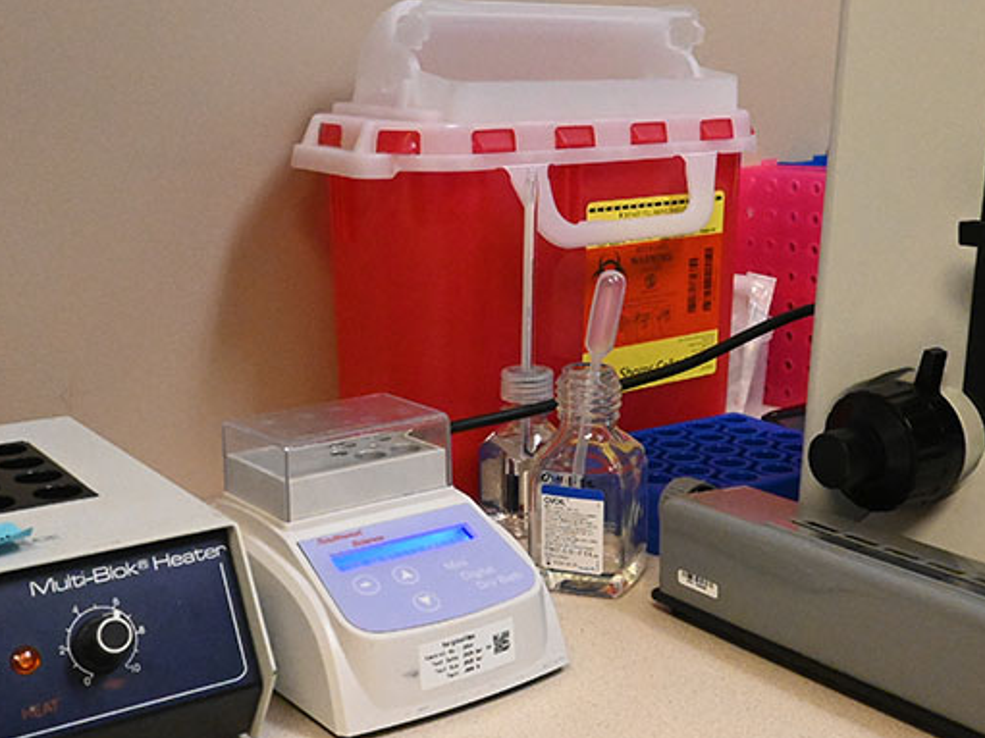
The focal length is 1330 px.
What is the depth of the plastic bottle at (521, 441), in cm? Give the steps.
Endpoints: (544, 366), (502, 527)
Real span: about 13.1 cm
Span in the image = sqrt((544 - 502)^2 + (527 - 366)^2) = 166 px
Distance = focal length * real span / span in the image = 1330 * 13.1 / 166 = 105.0 cm
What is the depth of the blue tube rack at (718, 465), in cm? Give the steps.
Endpoints: (634, 436), (802, 436)
Real span: about 14.2 cm
Span in the image = 802 - 634 = 168 px
Distance = focal length * real span / span in the image = 1330 * 14.2 / 168 = 112.4 cm
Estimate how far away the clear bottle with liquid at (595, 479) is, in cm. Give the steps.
Endpoints: (586, 361), (586, 595)
Real span: about 17.1 cm
Span in the image = 595 - 361 = 234 px
Distance = focal length * real span / span in the image = 1330 * 17.1 / 234 = 97.2 cm
